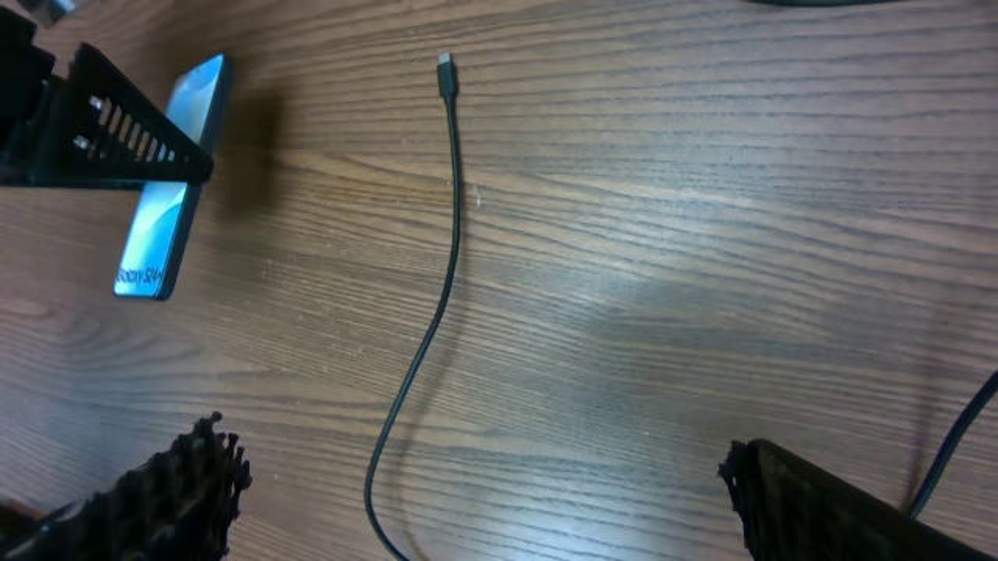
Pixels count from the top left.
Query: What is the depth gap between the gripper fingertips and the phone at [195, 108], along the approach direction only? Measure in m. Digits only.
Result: 0.250
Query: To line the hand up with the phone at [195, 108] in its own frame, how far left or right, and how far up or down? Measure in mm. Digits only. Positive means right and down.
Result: (-185, -38)
